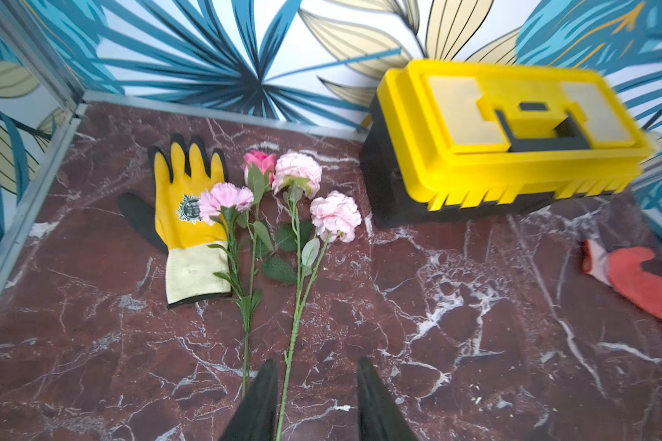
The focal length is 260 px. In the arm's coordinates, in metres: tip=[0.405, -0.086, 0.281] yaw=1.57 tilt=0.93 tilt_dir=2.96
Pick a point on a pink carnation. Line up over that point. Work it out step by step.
Pink carnation: pixel (297, 167)
Spot straight below the gripper: (269, 355)
Offset right in the picture ≈ 0.019 m
Offset up in the picture ≈ 0.226 m
Picture right, in the arm's axes = (cos(yaw), sin(yaw)) = (cos(1.57), sin(1.57)) = (0.001, 1.000)
Picture up, in the arm's axes = (-sin(yaw), cos(yaw)) = (-1.000, 0.001)
Move = offset right × picture right + offset up × picture up = 0.019 × (0.001, 1.000) + 0.226 × (-1.000, 0.001) = (-0.226, 0.019) m
Goal = tip + move = (0.405, -0.086) + (-0.226, 0.019) = (0.179, -0.067) m
Distance to move = √((-0.226)² + 0.019²) = 0.227 m
Lined up to begin with (within 0.02 m)? 0.227 ≥ 0.02, so no
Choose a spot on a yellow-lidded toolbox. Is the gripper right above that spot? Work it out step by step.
Yellow-lidded toolbox: pixel (488, 139)
Spot straight below the gripper: (269, 355)
Offset right in the picture ≈ 0.218 m
Offset up in the picture ≈ 0.207 m
Picture right, in the arm's axes = (cos(yaw), sin(yaw)) = (cos(1.57), sin(1.57)) = (0.001, 1.000)
Picture up, in the arm's axes = (-sin(yaw), cos(yaw)) = (-1.000, 0.001)
Move = offset right × picture right + offset up × picture up = 0.218 × (0.001, 1.000) + 0.207 × (-1.000, 0.001) = (-0.207, 0.218) m
Goal = tip + move = (0.405, -0.086) + (-0.207, 0.218) = (0.198, 0.132) m
Distance to move = √((-0.207)² + 0.218²) = 0.301 m
Lined up (within 0.02 m)? 0.301 ≥ 0.02, so no
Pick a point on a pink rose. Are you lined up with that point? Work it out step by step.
Pink rose: pixel (335, 215)
Spot straight below the gripper: (269, 355)
Offset right in the picture ≈ 0.078 m
Offset up in the picture ≈ 0.170 m
Picture right, in the arm's axes = (cos(yaw), sin(yaw)) = (cos(1.57), sin(1.57)) = (0.001, 1.000)
Picture up, in the arm's axes = (-sin(yaw), cos(yaw)) = (-1.000, 0.001)
Move = offset right × picture right + offset up × picture up = 0.078 × (0.001, 1.000) + 0.170 × (-1.000, 0.001) = (-0.170, 0.078) m
Goal = tip + move = (0.405, -0.086) + (-0.170, 0.078) = (0.235, -0.008) m
Distance to move = √((-0.170)² + 0.078²) = 0.187 m
Lined up (within 0.02 m)? 0.187 ≥ 0.02, so no
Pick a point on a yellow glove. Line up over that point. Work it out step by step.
Yellow glove: pixel (190, 177)
Spot straight below the gripper: (269, 355)
Offset right in the picture ≈ -0.132 m
Offset up in the picture ≈ 0.225 m
Picture right, in the arm's axes = (cos(yaw), sin(yaw)) = (cos(1.57), sin(1.57)) = (0.001, 1.000)
Picture up, in the arm's axes = (-sin(yaw), cos(yaw)) = (-1.000, 0.001)
Move = offset right × picture right + offset up × picture up = -0.132 × (0.001, 1.000) + 0.225 × (-1.000, 0.001) = (-0.225, -0.132) m
Goal = tip + move = (0.405, -0.086) + (-0.225, -0.132) = (0.180, -0.218) m
Distance to move = √((-0.225)² + (-0.132)²) = 0.261 m
Lined up to begin with (within 0.02 m)? 0.261 ≥ 0.02, so no
